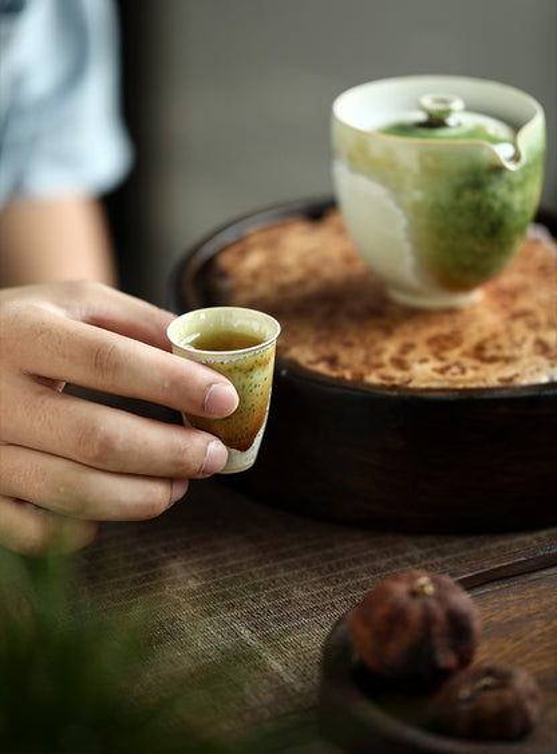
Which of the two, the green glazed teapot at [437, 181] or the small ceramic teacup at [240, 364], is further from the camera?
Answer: The green glazed teapot.
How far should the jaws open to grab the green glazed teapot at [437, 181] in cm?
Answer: About 9.5 cm.
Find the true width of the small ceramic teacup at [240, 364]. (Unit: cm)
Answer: About 3.6 cm.
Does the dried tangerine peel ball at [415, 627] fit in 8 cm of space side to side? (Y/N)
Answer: Y.
